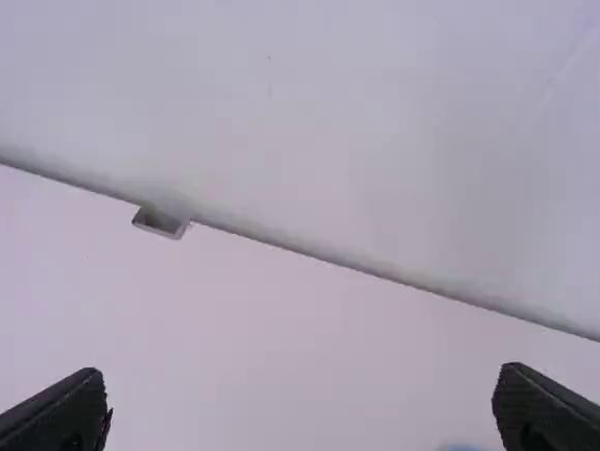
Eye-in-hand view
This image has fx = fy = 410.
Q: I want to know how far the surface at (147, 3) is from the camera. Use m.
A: About 0.334 m.
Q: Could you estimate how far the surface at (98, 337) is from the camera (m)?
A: About 0.406 m.
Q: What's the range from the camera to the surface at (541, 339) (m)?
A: About 0.469 m.
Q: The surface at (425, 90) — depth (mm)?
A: About 324 mm.
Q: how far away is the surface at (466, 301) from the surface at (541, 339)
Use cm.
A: About 9.1 cm.
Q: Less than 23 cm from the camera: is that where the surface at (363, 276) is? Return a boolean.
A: False
